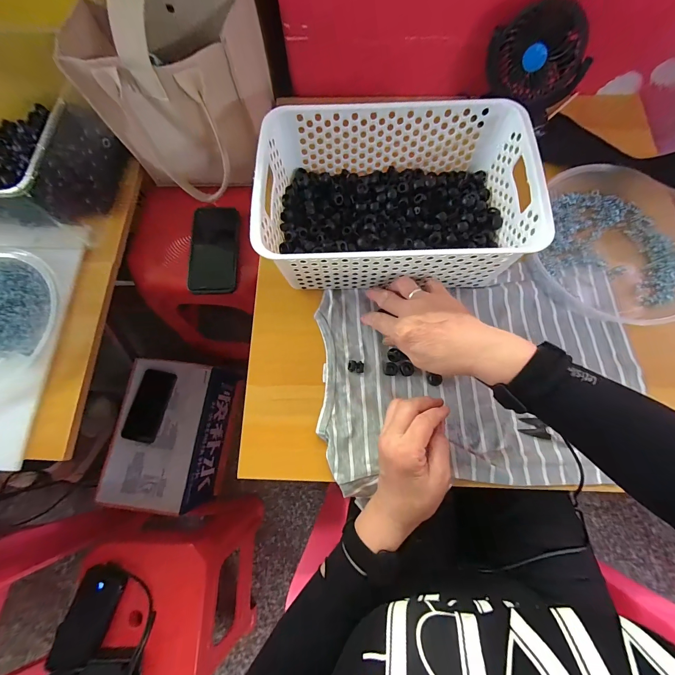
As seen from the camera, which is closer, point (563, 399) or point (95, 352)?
point (563, 399)

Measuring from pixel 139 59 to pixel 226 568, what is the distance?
1.03 metres

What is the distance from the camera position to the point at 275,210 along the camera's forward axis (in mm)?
394

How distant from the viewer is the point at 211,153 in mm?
493

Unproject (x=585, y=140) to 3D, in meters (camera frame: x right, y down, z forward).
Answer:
(0.424, -0.337, 0.536)

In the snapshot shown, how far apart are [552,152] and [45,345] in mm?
904

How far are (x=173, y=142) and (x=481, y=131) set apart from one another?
17.08 inches

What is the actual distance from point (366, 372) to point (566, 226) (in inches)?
13.79

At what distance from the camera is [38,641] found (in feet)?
2.63

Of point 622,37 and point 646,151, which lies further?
point 646,151

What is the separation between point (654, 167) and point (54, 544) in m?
1.22

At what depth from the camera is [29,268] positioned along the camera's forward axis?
48.5cm

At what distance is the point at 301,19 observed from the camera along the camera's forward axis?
442mm

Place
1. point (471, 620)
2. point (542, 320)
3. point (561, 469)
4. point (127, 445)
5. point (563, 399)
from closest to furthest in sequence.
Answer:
point (471, 620) < point (563, 399) < point (561, 469) < point (542, 320) < point (127, 445)

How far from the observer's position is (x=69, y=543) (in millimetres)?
646

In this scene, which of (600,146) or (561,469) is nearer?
(561,469)

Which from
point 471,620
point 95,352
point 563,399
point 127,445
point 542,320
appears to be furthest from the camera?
point 127,445

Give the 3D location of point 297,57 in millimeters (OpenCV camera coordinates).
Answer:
(-61, -429, 480)

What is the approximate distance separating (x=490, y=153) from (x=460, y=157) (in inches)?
1.50

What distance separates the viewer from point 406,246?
401 millimetres

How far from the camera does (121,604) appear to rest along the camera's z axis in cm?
57.2

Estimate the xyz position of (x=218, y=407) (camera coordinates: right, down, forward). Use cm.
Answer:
(-30.4, 17.8, 80.0)

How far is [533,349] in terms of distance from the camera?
0.963 feet
